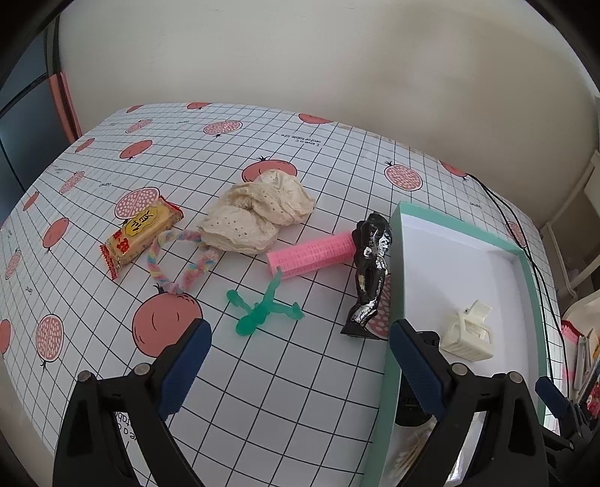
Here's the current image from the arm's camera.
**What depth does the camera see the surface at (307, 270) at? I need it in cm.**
19.9 centimetres

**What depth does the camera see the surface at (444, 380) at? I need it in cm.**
6.0 centimetres

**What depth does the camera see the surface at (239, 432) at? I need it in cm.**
13.1 centimetres

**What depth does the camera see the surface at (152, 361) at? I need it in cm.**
15.0 centimetres

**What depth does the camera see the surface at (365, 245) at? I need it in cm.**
18.2 centimetres

